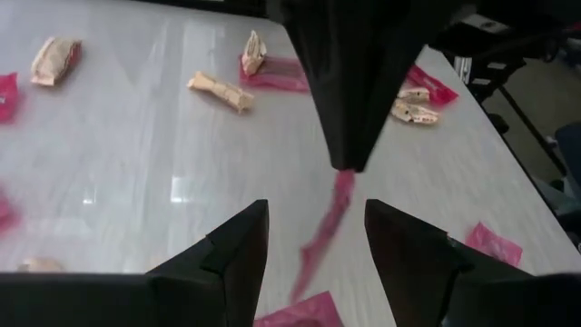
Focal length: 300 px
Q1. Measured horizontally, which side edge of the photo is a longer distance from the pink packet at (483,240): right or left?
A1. left

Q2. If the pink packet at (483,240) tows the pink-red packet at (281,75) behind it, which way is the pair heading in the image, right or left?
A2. right

